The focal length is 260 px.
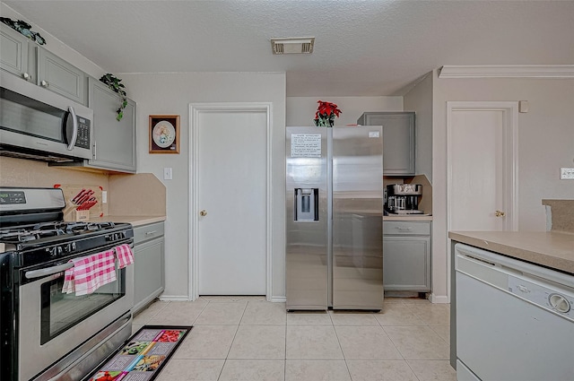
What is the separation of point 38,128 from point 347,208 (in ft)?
7.87

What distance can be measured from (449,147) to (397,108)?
1.03 metres

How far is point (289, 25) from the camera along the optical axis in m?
2.01

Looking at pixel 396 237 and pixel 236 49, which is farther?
pixel 396 237

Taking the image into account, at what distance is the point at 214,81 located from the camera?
2.78 metres

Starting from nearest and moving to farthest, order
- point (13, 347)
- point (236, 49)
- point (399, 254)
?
point (13, 347) < point (236, 49) < point (399, 254)

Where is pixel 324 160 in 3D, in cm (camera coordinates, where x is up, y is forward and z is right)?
(28, 247, 36)

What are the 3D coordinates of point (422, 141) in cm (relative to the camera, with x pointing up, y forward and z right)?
(57, 300, 158)

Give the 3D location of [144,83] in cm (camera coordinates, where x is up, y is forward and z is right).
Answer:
(115, 278, -153)

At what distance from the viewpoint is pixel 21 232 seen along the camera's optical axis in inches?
54.6

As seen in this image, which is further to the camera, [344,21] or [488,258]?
[344,21]

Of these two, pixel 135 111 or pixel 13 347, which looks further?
pixel 135 111

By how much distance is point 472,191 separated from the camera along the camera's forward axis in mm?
2869

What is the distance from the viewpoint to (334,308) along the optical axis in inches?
97.5

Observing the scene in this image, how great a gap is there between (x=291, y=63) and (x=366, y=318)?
101 inches

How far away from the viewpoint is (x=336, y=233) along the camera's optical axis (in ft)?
8.13

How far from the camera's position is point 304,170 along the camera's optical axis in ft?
8.11

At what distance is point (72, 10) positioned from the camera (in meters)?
1.83

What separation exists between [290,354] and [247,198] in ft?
5.19

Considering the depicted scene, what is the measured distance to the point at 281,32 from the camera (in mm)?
2100

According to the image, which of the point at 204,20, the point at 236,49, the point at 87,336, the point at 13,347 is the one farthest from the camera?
the point at 236,49

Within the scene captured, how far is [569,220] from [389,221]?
1.43 metres

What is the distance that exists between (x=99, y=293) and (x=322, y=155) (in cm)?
204
